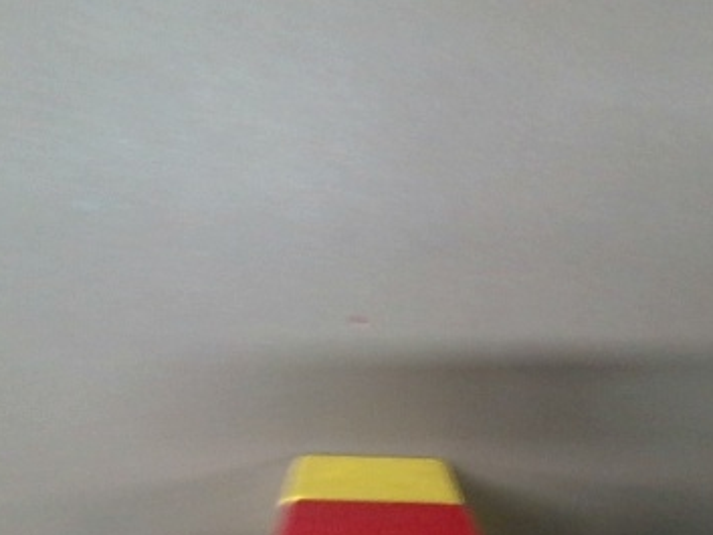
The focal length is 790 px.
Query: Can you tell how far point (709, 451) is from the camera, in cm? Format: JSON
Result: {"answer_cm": 24.9}
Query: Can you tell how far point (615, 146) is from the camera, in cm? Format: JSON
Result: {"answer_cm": 24.6}
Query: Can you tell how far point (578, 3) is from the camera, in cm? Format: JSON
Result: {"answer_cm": 24.5}
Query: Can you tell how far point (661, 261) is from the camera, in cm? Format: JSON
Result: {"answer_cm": 24.7}
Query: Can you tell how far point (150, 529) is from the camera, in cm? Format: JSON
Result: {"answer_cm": 25.2}
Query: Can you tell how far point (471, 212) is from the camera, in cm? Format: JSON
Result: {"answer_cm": 24.7}
